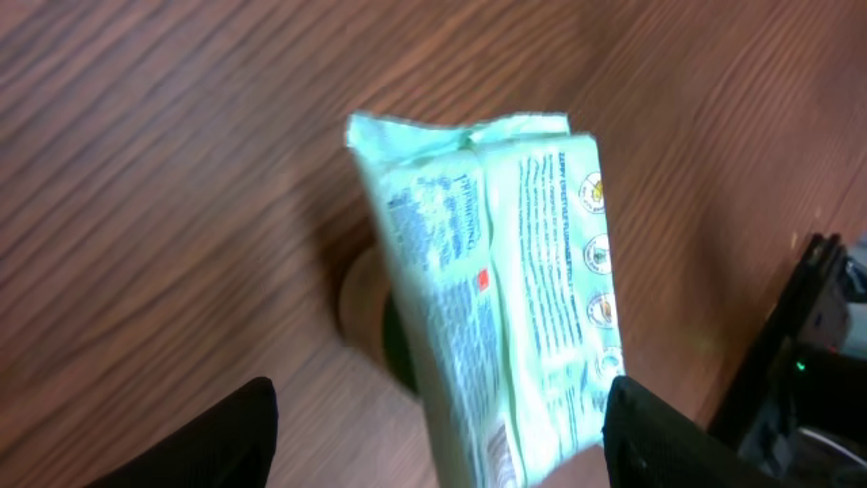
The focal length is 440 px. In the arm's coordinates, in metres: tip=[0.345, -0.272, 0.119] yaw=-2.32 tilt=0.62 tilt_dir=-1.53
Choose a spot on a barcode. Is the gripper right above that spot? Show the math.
Barcode: pixel (501, 466)
Where the gripper would land: (312, 309)
Offset right in the image ≈ 0.034 m
Offset up in the image ≈ -0.032 m
Image right, in the arm's axes = (cos(yaw), sin(yaw)) = (cos(-2.32), sin(-2.32)) = (-0.681, -0.732)
Image up, in the arm's axes = (-sin(yaw), cos(yaw)) = (0.732, -0.681)
Move = offset right × image right + offset up × image up = 0.034 × (-0.681, -0.732) + (-0.032) × (0.732, -0.681) = (-0.047, -0.003) m
New position = tip + move = (0.345, -0.272) + (-0.047, -0.003) = (0.298, -0.275) m
Distance to move = √((-0.047)² + (-0.003)²) = 0.047 m
Lined up (within 0.02 m)? 0.047 ≥ 0.02, so no
